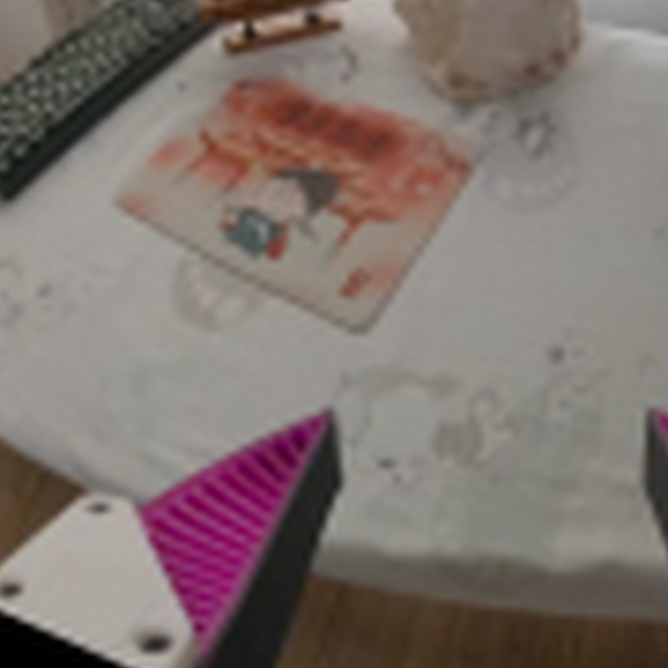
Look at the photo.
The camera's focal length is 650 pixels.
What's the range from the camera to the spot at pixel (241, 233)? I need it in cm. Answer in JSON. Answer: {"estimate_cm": 50.6}
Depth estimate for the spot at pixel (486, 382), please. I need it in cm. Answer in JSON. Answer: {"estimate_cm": 41.8}
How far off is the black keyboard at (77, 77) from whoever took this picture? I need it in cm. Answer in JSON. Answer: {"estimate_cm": 58.4}
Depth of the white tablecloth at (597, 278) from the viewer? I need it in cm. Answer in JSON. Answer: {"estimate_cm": 44.9}
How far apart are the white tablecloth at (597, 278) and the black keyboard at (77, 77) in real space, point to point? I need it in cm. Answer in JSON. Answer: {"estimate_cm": 52.1}
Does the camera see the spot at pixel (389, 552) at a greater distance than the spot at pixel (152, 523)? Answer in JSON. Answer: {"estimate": true}
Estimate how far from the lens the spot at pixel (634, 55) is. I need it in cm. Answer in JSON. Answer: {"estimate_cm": 58.5}
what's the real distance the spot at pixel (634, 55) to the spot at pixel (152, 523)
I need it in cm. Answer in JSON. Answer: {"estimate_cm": 66.8}
